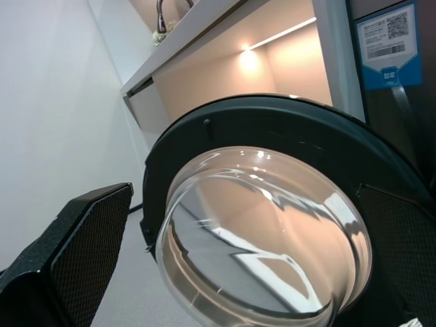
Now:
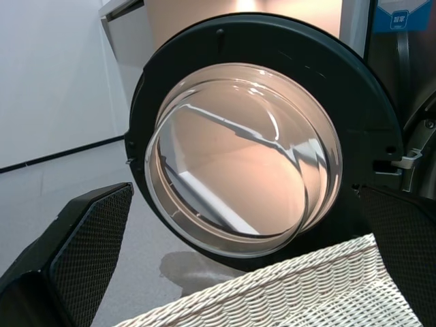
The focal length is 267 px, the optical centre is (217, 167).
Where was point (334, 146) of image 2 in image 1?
[353, 217]
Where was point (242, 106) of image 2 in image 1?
[243, 190]
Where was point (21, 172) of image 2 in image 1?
hidden
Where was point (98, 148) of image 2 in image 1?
[135, 213]
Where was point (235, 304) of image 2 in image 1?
out of view
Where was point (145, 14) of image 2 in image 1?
[156, 91]
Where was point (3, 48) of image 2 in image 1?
[46, 139]
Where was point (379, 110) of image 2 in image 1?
[393, 174]
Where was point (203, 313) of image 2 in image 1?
out of view
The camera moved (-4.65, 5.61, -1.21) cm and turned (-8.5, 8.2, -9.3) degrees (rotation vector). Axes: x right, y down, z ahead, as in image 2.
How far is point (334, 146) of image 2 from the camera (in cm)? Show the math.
Same point in image 1: (353, 217)
Lens distortion: small
Without the rotation = (353, 217) rotated by (8.5, -8.2, 9.3) degrees = (300, 192)
Disparity in y = 192 - 146 = 46 px
Pixels from centre = 192 - 167 = 25 px
Depth = (focal length · move down - pixels from centre · move ahead) / disparity = (267 · 5.61 - 25 · (-1.21)) / 46 = (1497.87 - (-30.25)) / 46 = 1528.12 / 46 = 33.2 cm
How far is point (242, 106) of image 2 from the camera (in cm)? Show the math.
Same point in image 1: (243, 190)
Lens distortion: small
Without the rotation = (243, 190) rotated by (8.5, -8.2, 9.3) degrees = (204, 151)
Disparity in y = 151 - 106 = 45 px
Pixels from centre = 151 - 167 = -16 px
Depth = (focal length · move down - pixels from centre · move ahead) / disparity = (267 · 5.61 - (-16) · (-1.21)) / 45 = (1497.87 - 19.36) / 45 = 1478.51 / 45 = 32.9 cm
